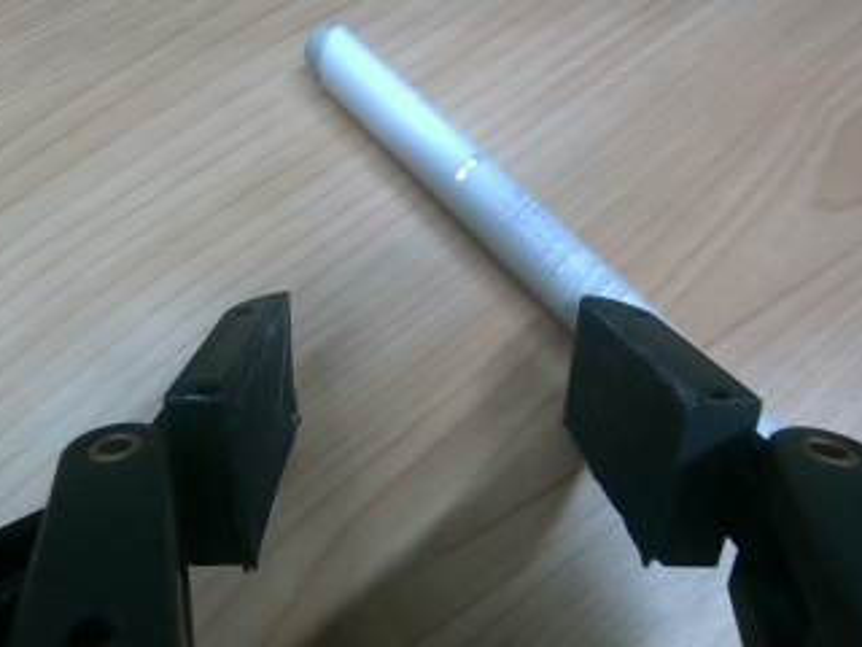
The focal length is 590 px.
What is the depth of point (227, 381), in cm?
7.1
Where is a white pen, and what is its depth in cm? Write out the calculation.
Position in the image: (470, 181)
Edges: (453, 213), (496, 165)
Size in the image = √((496 − 453)² + (213 − 165)²) = 64 px
Real size ≈ 1.3 cm
Distance from the camera = focal length × real size / size in the image = 590 × 1.3 / 64 = 12.0 cm
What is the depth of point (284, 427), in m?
0.095
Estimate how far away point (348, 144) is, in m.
0.129
